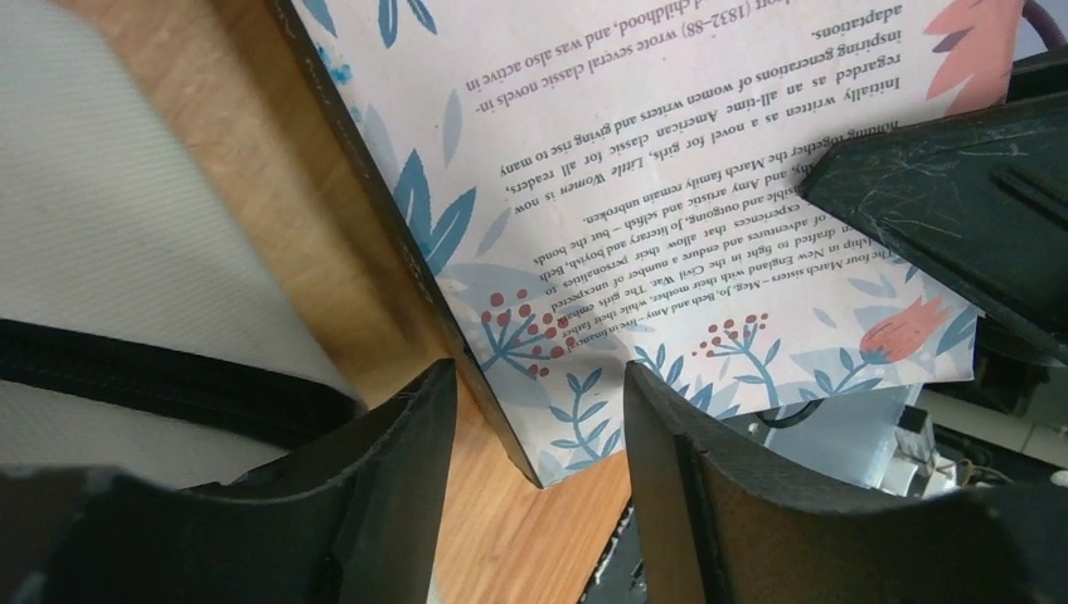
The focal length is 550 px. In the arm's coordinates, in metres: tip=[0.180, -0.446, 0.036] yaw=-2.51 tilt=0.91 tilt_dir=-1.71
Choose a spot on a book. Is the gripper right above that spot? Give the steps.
Book: at (598, 137)
Going straight down, the gripper lands at: (538, 370)
Error right in the picture: about -0.003 m
Error up in the picture: about 0.062 m
Picture right, in the arm's axes = (cos(yaw), sin(yaw)) = (cos(-2.51), sin(-2.51)) = (-0.807, -0.590)
Picture up, in the arm's axes = (-sin(yaw), cos(yaw)) = (0.590, -0.807)
Move = error right * picture right + error up * picture up = -0.003 * (-0.807, -0.590) + 0.062 * (0.590, -0.807) = (0.039, -0.048) m
Goal = tip + move = (0.180, -0.446) + (0.039, -0.048) = (0.219, -0.494) m
Length of the move = sqrt(0.039^2 + (-0.048)^2) = 0.062 m
Lined up (within 0.02 m)? 0.062 >= 0.02, so no
